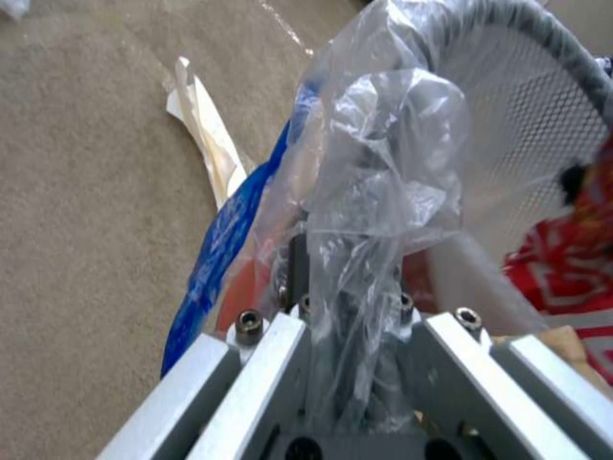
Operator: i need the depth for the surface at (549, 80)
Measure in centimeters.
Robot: The z-distance from the camera to the surface at (549, 80) is 14.6 cm.
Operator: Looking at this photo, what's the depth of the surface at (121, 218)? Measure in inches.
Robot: The camera is separated from the surface at (121, 218) by 17.1 in.
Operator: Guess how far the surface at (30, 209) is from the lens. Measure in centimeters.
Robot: The z-distance from the camera to the surface at (30, 209) is 37.4 cm.
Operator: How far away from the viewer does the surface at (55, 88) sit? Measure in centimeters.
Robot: In camera coordinates, the surface at (55, 88) has a depth of 46.8 cm.
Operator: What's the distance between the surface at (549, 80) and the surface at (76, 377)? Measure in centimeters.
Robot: The direct distance between the surface at (549, 80) and the surface at (76, 377) works out to 43.5 cm.
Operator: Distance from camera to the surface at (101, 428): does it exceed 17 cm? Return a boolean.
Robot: true
